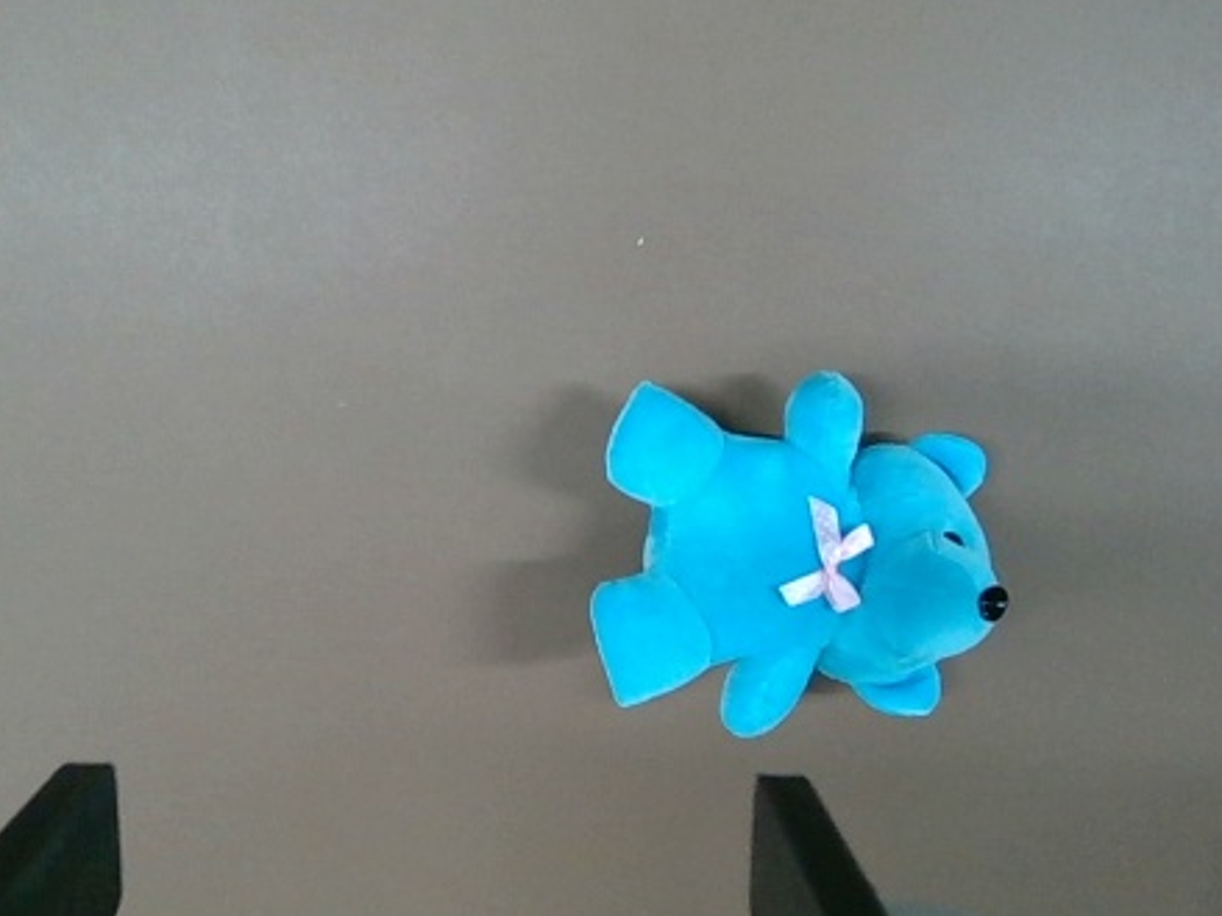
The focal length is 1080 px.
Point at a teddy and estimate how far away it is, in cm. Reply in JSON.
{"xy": [808, 552], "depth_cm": 47.5}
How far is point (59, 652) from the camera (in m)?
0.58
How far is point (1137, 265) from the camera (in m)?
0.53
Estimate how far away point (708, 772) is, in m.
0.58
